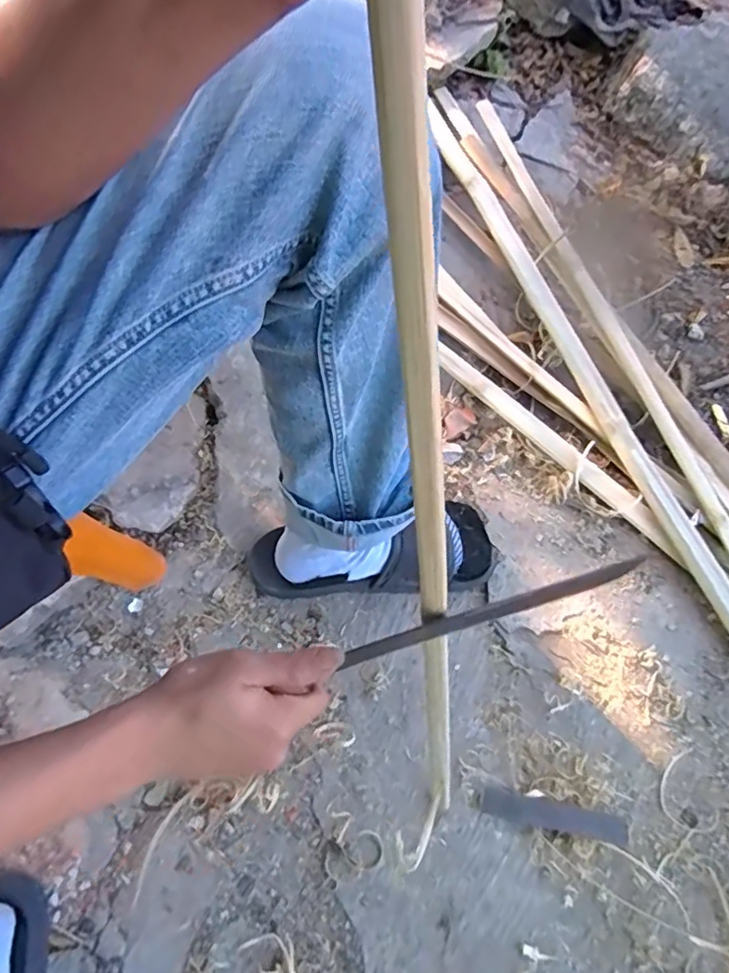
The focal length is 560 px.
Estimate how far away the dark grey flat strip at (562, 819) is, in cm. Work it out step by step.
Opposite edges: (479, 800), (628, 833)
Physical span ≈ 15.6 cm
Span in pixels = √((628 − 479)² + (833 − 800)²) = 153 px
Distance = focal length × physical span ÷ span in pixels = 560 × 15.6 ÷ 153 = 57.1 cm
